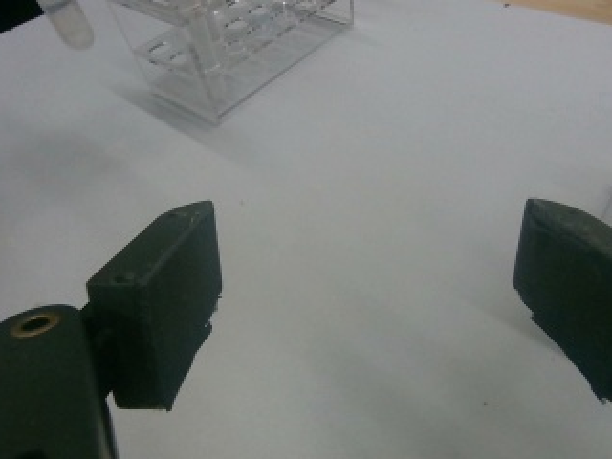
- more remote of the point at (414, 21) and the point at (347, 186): point at (414, 21)
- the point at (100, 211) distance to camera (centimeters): 25
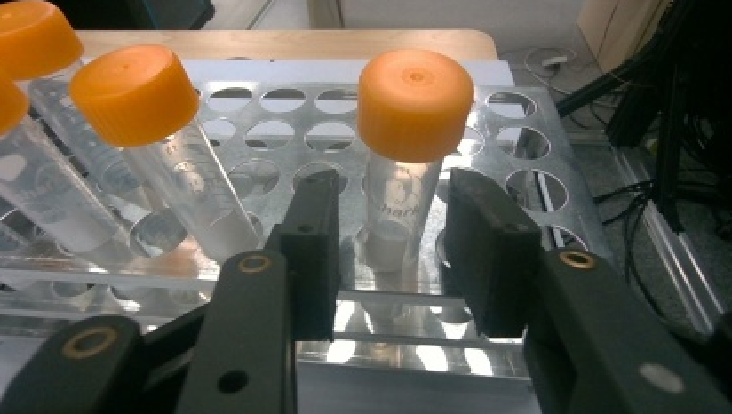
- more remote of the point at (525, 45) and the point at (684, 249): point at (525, 45)
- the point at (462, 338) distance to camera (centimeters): 11
